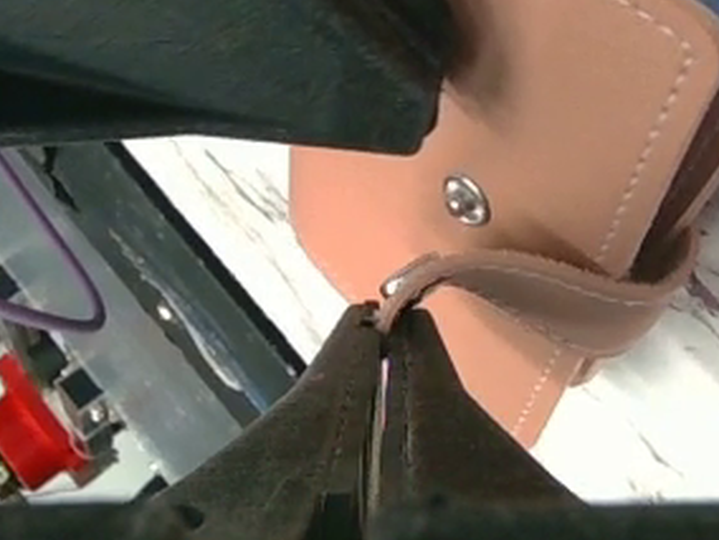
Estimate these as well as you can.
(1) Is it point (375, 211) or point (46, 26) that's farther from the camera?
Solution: Point (375, 211).
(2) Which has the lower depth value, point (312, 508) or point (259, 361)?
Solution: Point (312, 508).
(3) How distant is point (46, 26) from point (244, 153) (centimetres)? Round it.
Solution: About 17 cm.
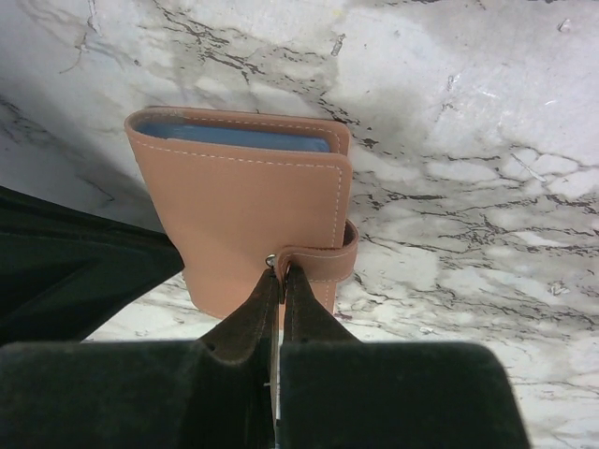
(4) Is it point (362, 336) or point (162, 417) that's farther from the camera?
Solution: Point (362, 336).
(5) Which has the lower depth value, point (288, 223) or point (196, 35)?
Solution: Point (196, 35).
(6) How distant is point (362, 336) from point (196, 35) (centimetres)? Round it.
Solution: About 18 cm.
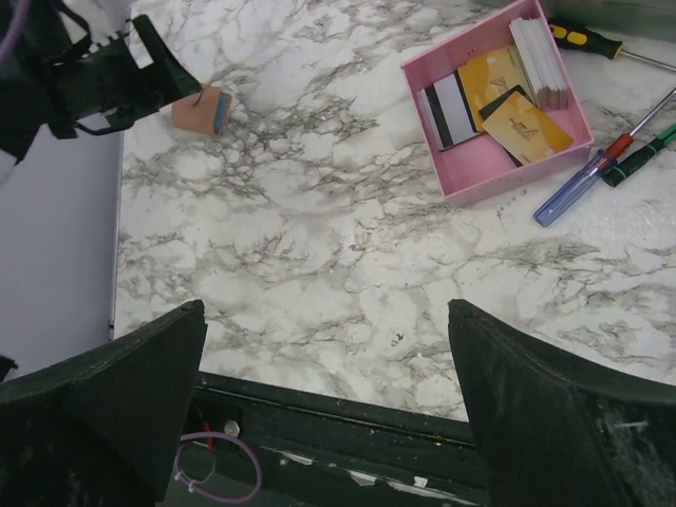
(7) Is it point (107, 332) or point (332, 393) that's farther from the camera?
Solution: Point (107, 332).
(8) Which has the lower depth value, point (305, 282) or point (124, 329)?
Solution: Point (305, 282).
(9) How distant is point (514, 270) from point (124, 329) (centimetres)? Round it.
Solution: About 71 cm.
